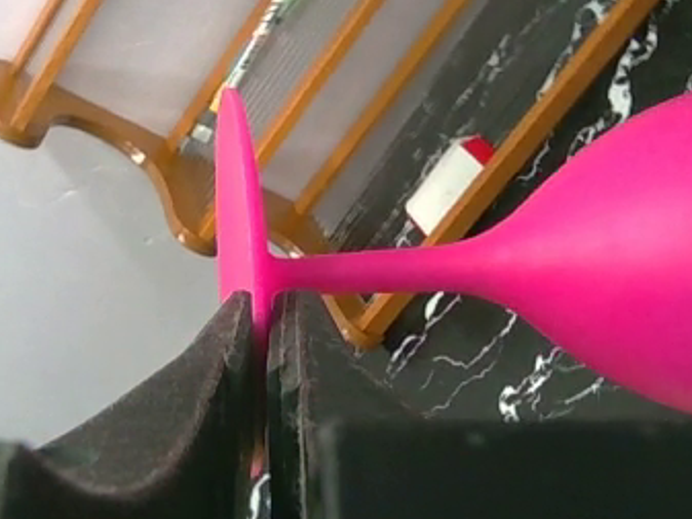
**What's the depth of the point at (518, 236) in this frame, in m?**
0.167m.

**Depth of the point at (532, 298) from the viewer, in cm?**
16.7cm.

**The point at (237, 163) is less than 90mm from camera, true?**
No.

